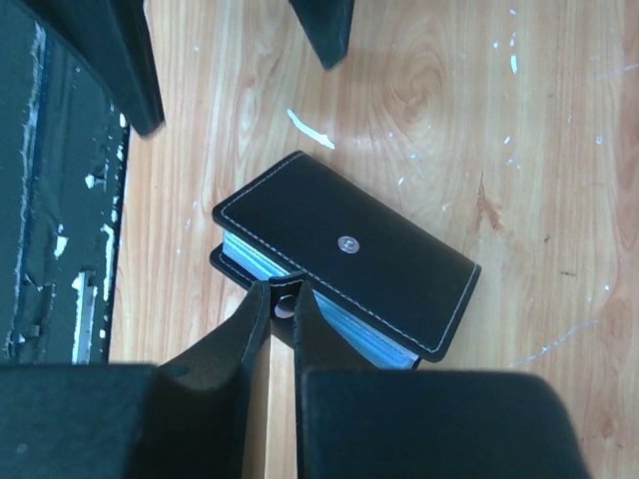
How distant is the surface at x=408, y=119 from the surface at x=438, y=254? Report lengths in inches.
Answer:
3
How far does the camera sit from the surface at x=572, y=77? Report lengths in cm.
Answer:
21
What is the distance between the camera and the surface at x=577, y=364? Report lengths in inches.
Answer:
8
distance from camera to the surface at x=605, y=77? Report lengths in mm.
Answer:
207
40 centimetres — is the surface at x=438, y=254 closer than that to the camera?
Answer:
yes
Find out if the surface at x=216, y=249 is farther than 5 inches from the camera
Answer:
yes
